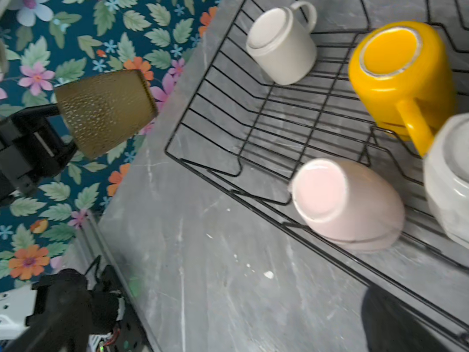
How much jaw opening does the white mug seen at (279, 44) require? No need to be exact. 102 mm.
